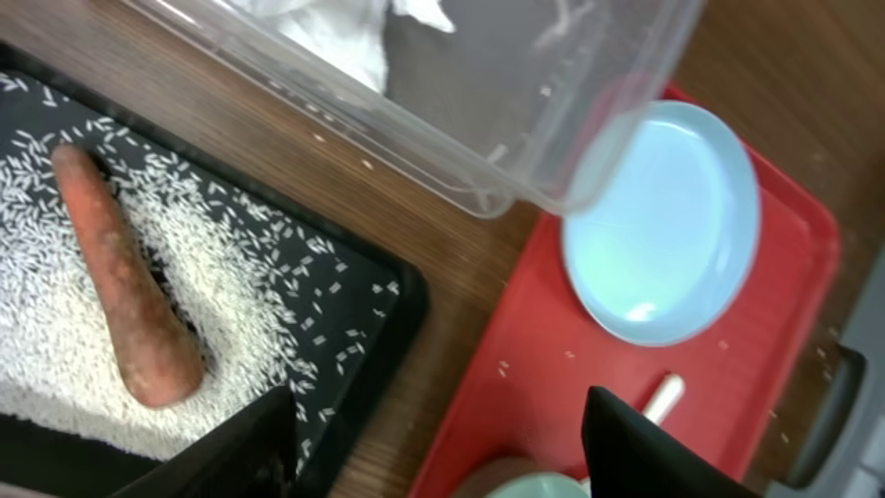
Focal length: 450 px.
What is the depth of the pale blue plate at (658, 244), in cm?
36.0
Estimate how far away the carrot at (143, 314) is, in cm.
23.6
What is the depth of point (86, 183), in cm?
22.7
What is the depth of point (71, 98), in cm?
23.5
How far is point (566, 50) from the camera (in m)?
0.32
